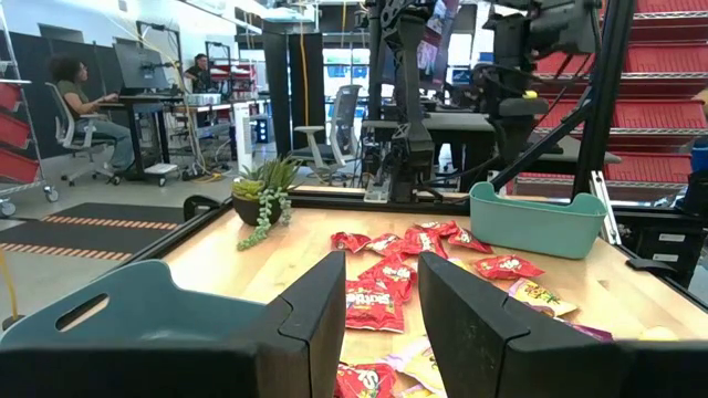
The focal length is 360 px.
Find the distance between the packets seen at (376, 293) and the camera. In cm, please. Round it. ~41cm.
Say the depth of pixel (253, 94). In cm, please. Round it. ~484cm.
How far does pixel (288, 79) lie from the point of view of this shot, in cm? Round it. ~335cm.
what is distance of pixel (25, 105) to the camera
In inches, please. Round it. ~127in.
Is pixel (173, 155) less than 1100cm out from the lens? Yes.
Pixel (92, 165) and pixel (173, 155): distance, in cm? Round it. ~87cm.
